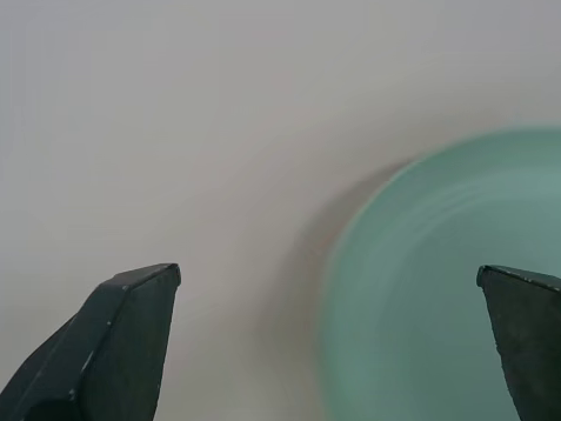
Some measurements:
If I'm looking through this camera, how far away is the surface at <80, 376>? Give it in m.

0.061 meters

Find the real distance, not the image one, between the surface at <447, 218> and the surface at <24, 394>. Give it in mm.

165 millimeters

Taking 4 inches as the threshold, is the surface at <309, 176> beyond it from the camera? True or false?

true

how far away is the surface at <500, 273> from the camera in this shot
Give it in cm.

9.8 centimeters

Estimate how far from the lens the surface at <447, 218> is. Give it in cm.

18.8 centimeters

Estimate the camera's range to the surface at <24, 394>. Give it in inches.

2.4 inches

